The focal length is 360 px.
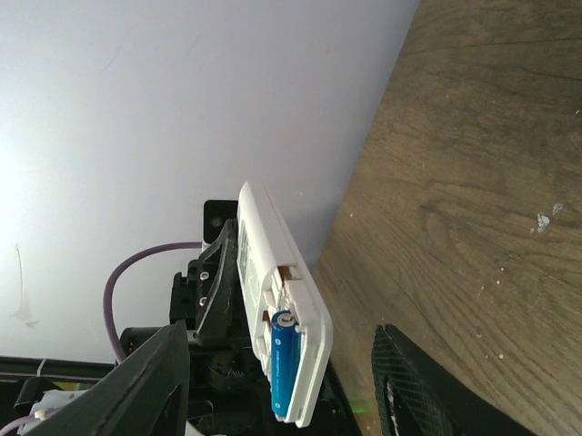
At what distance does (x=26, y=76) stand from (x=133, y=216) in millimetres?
257

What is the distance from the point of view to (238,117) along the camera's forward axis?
59.4 centimetres

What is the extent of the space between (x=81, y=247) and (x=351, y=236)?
48.0cm

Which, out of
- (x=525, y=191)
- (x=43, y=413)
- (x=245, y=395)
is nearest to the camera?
(x=525, y=191)

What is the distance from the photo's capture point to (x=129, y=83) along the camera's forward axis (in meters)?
0.54

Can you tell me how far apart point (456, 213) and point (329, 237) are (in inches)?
11.63

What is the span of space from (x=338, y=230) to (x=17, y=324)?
0.64 metres

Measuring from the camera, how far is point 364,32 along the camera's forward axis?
0.58 metres

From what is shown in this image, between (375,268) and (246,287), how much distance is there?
1.121ft

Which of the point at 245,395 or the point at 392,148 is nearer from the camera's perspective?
the point at 245,395

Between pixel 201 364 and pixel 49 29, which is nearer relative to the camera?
pixel 201 364

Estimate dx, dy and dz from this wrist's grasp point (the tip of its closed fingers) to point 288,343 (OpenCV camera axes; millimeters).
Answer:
(-2, 7, 23)

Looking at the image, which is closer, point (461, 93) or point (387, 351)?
point (387, 351)

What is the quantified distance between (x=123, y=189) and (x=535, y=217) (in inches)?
22.92

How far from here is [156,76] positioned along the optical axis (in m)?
0.54

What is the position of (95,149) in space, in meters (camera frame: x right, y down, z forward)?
(-0.313, -0.111, 0.568)

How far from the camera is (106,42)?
20.06 inches

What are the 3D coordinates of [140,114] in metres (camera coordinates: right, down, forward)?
(-0.236, -0.164, 0.560)

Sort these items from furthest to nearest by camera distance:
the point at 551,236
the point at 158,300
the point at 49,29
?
the point at 158,300 → the point at 49,29 → the point at 551,236

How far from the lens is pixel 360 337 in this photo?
491mm

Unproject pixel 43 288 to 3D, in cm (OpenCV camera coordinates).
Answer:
(-45.8, 13.1, 65.3)

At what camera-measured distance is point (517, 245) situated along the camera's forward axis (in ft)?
0.98

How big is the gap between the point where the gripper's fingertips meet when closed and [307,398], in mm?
42

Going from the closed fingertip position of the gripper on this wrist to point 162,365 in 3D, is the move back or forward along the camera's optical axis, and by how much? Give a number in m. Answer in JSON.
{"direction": "back", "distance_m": 0.020}

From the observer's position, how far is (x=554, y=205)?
0.28 m

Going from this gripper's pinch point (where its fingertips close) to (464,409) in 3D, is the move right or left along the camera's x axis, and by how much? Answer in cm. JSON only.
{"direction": "right", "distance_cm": 2.5}

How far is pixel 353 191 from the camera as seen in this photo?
59.9cm
